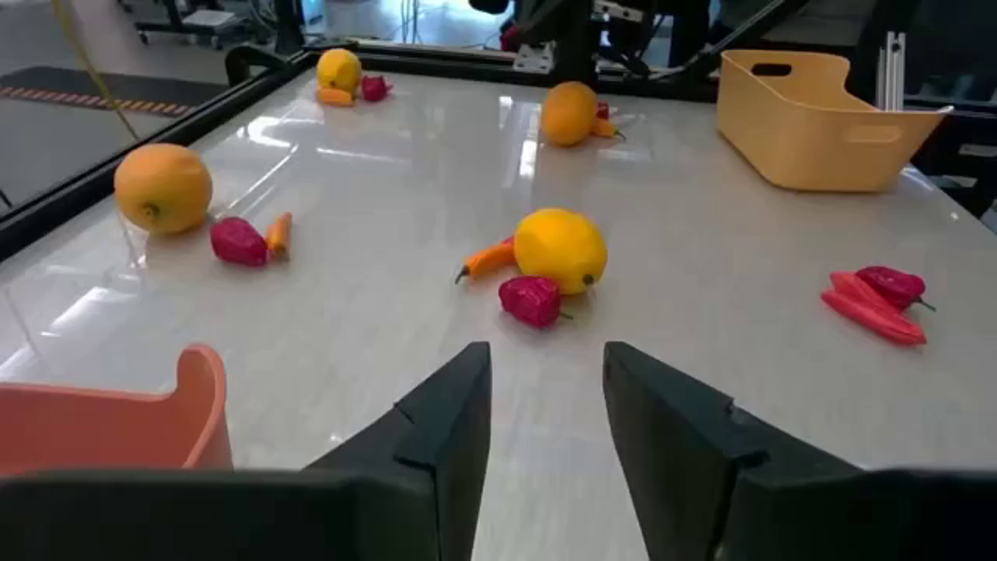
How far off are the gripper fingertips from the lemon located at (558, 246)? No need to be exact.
About 20 centimetres straight-line.
